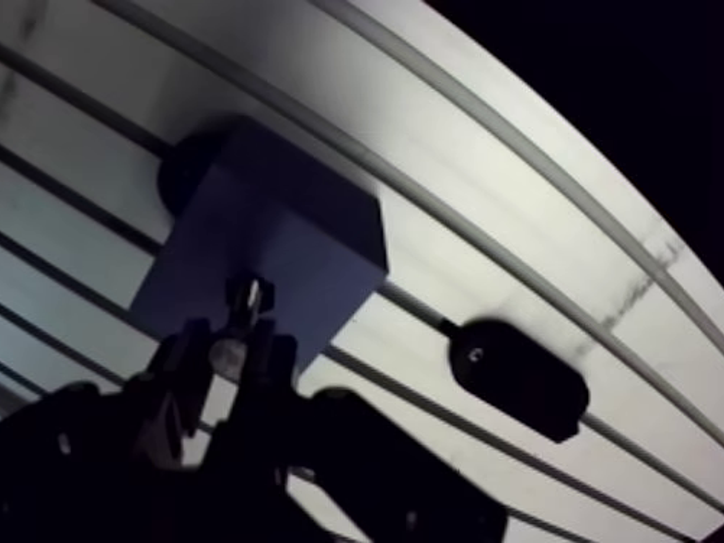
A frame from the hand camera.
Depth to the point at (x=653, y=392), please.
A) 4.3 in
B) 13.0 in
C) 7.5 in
B) 13.0 in
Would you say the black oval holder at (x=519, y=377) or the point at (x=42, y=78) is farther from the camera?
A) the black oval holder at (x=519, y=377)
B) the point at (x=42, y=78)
A) the black oval holder at (x=519, y=377)
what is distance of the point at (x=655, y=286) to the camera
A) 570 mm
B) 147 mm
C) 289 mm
C) 289 mm
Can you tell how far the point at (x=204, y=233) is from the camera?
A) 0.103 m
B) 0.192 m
B) 0.192 m
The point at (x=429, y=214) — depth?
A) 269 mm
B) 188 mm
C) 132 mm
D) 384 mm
A) 269 mm
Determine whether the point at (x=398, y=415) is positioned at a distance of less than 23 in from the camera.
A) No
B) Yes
B) Yes
